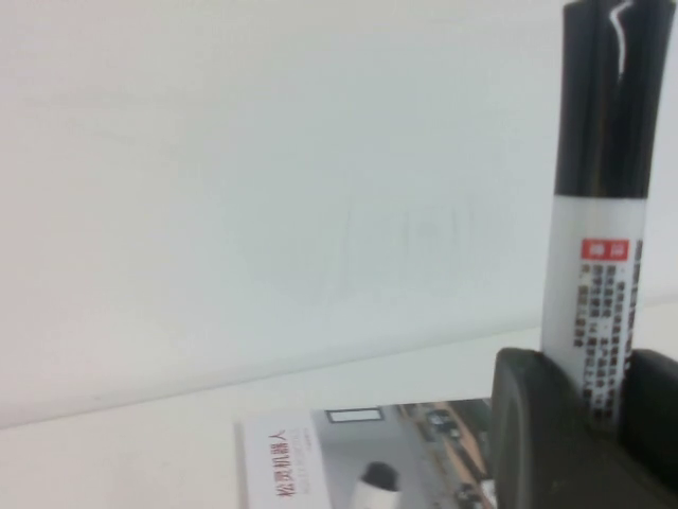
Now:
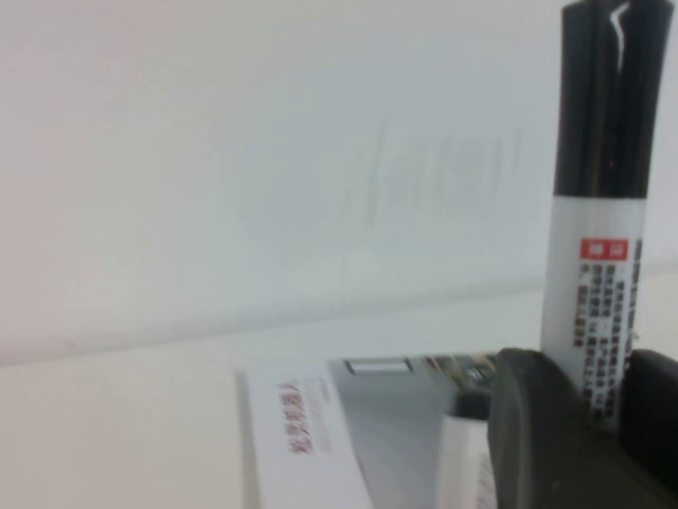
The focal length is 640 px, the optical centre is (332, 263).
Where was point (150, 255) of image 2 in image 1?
[159, 329]
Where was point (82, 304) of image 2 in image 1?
[104, 373]
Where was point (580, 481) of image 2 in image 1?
on the gripper
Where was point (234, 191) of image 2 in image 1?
[226, 274]
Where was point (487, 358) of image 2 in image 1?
[447, 404]
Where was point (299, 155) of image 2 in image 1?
[279, 242]
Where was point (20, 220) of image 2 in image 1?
[52, 310]
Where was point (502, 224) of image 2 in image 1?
[462, 283]
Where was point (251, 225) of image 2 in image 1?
[242, 300]
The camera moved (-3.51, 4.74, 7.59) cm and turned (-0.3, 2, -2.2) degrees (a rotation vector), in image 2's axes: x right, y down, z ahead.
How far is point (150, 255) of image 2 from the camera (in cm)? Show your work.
Match in image 1: (159, 329)
Lens distortion: small
Corrected for the turn = (159, 329) rotated by (0.3, -2, 2.2) degrees = (133, 319)
Shift in y = 319 − 255 = 64 px
Pixels from centre = 319 − 263 = 56 px
Depth = (focal length × move down − pixels from centre × move ahead) ÷ shift = (640 × 4.74 − 56 × 7.59) ÷ 64 = (3033.6 − 425.04) ÷ 64 = 2608.56 ÷ 64 = 40.8 cm
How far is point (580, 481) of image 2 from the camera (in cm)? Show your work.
Match in image 1: it moves with the camera, so can't triangulate
Estimated depth ≈ 6.6 cm
